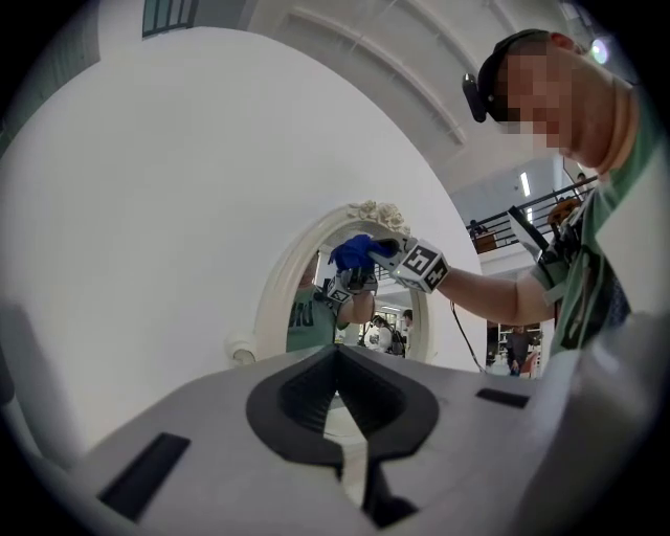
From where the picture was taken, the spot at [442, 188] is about 1.161 meters away.
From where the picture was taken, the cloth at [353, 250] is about 0.387 meters away.
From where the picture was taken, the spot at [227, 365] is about 0.208 meters away.
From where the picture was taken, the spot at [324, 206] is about 0.387 meters away.
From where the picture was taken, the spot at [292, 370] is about 0.071 meters away.
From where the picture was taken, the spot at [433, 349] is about 0.478 meters away.
